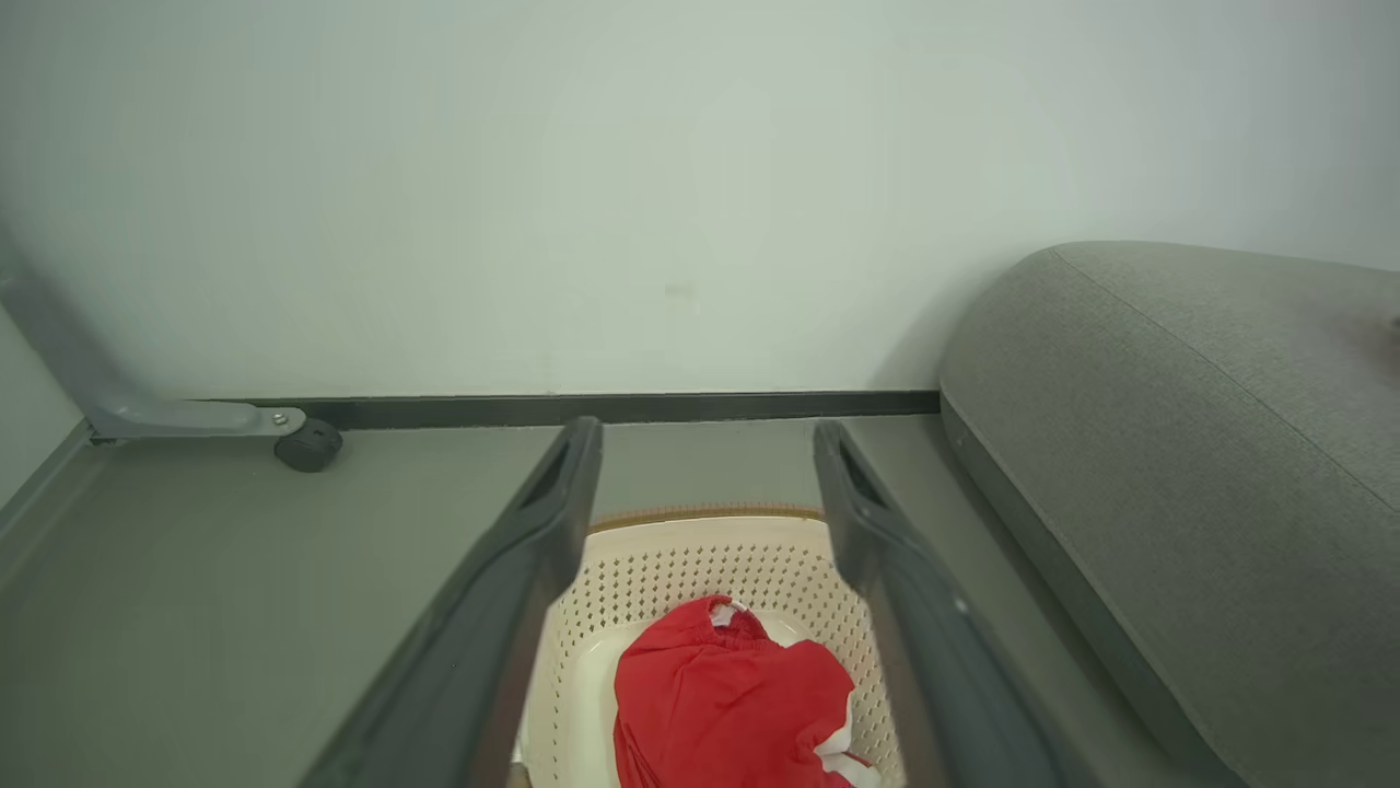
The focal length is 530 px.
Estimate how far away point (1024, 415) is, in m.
0.57
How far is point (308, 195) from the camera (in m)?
0.48
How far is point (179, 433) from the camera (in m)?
0.54
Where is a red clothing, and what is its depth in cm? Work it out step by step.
Position in the image: (731, 702)
Endpoints: (616, 691), (851, 691)
Apparent span = 851 − 616 = 235 px
True span ≈ 20.3 cm
Depth = focal length × true span ÷ apparent span = 530 × 20.3 ÷ 235 = 45.8 cm
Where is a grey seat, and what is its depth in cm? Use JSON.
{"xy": [1174, 373], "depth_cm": 44.0}
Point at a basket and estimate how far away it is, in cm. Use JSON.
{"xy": [658, 565], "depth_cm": 48.2}
